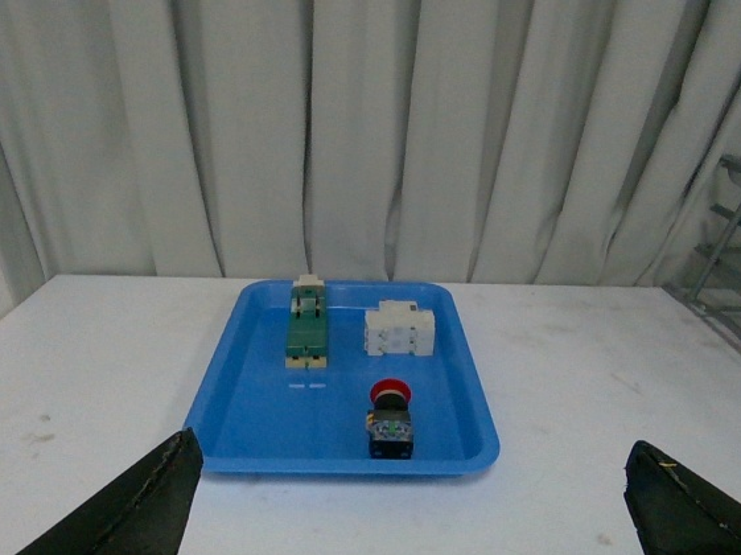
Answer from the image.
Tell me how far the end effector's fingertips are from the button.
approx 35.3 cm
